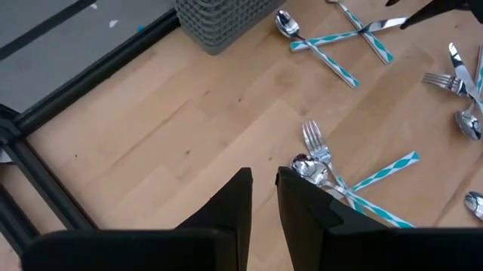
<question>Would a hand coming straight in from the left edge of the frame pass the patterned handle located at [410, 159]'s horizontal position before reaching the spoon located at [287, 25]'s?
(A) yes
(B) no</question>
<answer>(B) no</answer>
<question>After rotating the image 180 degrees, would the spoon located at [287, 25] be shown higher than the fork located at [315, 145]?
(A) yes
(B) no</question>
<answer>(B) no</answer>
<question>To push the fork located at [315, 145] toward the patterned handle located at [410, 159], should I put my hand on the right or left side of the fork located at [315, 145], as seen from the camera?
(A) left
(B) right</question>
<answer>(A) left</answer>
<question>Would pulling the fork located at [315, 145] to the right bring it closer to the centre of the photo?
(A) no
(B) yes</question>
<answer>(A) no</answer>
